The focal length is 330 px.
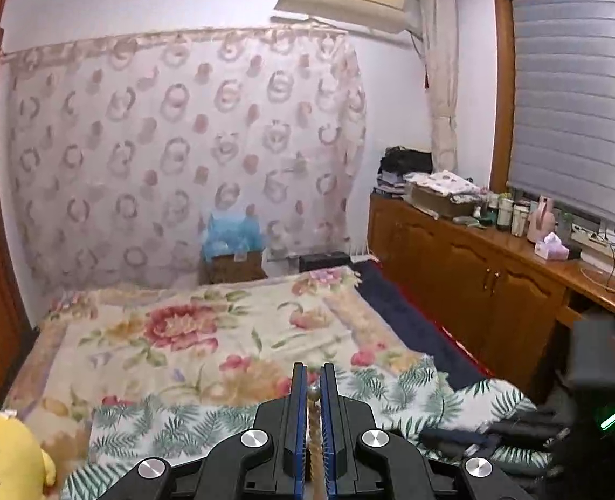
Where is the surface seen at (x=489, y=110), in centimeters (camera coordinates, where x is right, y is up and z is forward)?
(111.1, 90.7, 171.7)

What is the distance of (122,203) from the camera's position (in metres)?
1.748

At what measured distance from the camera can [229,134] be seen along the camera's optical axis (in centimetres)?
188.7

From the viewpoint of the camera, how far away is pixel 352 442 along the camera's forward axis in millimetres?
74

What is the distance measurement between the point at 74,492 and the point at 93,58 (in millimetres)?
2077

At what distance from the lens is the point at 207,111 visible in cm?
179.2

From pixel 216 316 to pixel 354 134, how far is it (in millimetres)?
1540

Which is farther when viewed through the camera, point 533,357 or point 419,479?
point 533,357

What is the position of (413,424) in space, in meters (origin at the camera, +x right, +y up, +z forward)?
(0.143, -0.230, 0.384)

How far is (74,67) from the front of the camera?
136.2 cm

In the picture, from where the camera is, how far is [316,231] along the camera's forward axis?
2236 mm

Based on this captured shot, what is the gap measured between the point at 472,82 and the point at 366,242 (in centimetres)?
140.6

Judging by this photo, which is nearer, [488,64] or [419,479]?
[419,479]

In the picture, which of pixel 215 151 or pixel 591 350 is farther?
pixel 215 151

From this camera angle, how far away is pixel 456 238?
63.46 inches

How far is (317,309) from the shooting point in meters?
1.242

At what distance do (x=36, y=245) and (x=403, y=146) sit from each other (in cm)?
254.0
